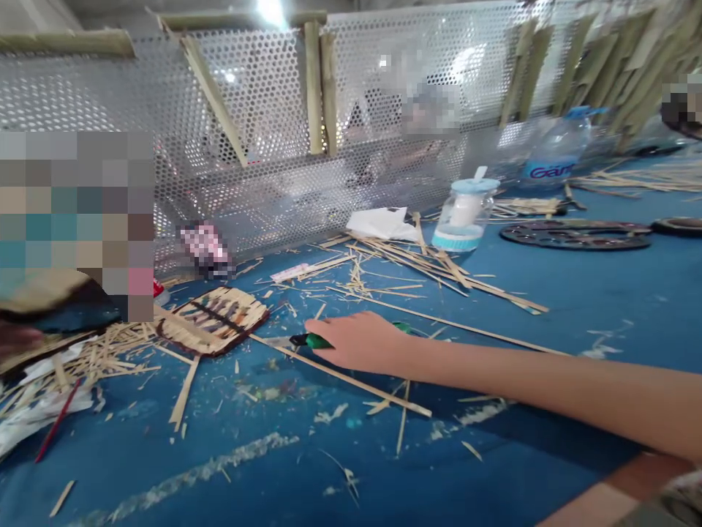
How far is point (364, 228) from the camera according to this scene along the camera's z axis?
59.2cm

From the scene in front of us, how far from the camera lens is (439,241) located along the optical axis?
22.09 inches

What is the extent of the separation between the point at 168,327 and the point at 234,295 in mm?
131

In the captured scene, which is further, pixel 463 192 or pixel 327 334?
pixel 463 192

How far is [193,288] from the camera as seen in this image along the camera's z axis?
43.5 cm

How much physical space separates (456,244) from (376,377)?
40.2 centimetres

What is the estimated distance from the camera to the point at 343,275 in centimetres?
46.7

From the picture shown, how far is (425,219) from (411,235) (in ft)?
0.493

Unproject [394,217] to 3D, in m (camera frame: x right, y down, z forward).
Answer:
(0.096, -0.144, 0.590)

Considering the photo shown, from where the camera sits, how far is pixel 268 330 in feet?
1.101

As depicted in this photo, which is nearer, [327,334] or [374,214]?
[327,334]

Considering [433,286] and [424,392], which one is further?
[433,286]

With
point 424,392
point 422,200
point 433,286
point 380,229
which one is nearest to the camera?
point 424,392

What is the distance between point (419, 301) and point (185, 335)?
0.377 meters

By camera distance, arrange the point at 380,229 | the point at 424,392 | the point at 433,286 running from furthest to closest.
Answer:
the point at 380,229
the point at 433,286
the point at 424,392

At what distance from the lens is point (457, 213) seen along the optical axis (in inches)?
19.42

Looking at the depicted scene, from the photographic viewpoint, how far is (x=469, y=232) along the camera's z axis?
519mm

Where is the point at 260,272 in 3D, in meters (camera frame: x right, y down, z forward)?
(-0.202, 0.028, 0.493)

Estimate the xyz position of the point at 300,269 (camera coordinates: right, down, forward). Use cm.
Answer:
(-10.6, 1.7, 48.1)

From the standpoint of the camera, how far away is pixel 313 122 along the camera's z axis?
0.433 metres

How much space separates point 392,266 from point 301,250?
8.80 inches

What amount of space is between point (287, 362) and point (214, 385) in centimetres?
9.7

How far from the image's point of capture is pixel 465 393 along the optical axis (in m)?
0.268
